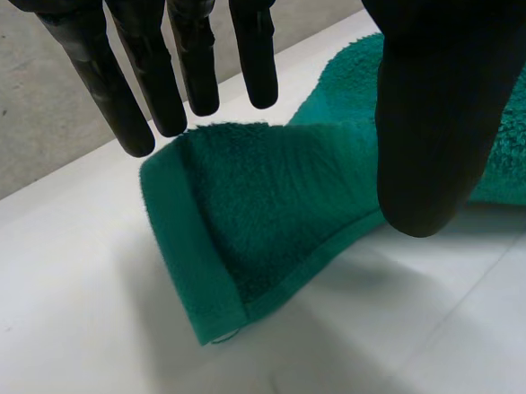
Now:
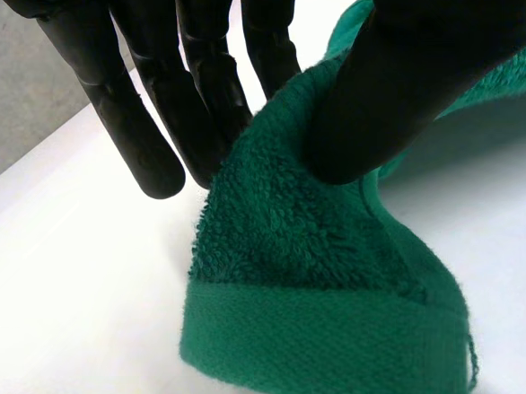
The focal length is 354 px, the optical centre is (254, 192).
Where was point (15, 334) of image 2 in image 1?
out of view
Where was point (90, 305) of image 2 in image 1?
out of view
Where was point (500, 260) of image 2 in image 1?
out of view
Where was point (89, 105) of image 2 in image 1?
[28, 186]
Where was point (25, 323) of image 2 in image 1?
out of view
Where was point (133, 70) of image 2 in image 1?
[90, 153]
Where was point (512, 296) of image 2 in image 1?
out of view
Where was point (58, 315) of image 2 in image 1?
out of view
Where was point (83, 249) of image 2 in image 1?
out of view
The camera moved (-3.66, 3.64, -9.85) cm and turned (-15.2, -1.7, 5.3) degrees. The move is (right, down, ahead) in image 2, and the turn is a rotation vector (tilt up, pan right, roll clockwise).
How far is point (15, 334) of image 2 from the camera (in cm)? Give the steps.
In image 1: out of view, so can't triangulate
Depth ≈ 34.5 cm
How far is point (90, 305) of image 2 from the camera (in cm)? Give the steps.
In image 1: out of view, so can't triangulate
Depth ≈ 33.5 cm
